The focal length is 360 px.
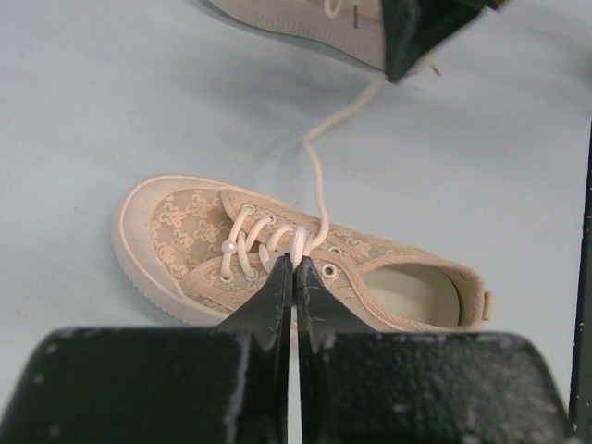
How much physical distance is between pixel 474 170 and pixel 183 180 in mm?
255

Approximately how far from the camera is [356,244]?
0.22m

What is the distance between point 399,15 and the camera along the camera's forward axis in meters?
0.23

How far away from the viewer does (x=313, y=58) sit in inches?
13.82

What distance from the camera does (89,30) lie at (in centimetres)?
33.1

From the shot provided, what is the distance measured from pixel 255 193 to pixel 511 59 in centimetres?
33.0

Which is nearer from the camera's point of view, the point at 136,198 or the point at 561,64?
the point at 136,198

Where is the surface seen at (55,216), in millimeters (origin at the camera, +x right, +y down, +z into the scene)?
(-183, -6, 269)

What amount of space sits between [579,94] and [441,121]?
0.17 m

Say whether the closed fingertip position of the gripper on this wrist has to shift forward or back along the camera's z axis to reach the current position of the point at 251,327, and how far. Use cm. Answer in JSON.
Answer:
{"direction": "back", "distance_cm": 6.9}

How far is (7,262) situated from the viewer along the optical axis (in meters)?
0.25

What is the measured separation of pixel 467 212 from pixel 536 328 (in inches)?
4.21

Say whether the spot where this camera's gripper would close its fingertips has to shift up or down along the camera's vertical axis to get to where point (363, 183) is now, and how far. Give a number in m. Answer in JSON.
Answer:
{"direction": "up", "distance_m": 0.053}

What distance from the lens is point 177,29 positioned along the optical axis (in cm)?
34.3

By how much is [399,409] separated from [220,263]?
198 millimetres

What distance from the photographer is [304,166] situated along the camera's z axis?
0.31 meters

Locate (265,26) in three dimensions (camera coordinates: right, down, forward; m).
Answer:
(-0.033, -0.194, 0.350)

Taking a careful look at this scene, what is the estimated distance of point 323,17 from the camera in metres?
0.33

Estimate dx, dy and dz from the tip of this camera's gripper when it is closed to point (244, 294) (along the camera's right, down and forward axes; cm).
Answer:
(-3.1, 2.4, 6.7)

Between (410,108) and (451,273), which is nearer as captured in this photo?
(451,273)

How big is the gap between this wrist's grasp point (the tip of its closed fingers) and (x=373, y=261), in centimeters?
7.8

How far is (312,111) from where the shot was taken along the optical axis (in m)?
0.33

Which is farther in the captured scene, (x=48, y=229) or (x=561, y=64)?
(x=561, y=64)

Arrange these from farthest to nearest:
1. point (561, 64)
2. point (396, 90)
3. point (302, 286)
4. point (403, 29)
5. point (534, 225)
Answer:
point (561, 64) > point (396, 90) > point (534, 225) > point (403, 29) > point (302, 286)

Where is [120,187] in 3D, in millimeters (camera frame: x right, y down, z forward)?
(-140, -29, 283)

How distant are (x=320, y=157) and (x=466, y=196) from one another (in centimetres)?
13.5

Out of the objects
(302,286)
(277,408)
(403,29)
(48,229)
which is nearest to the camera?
(277,408)
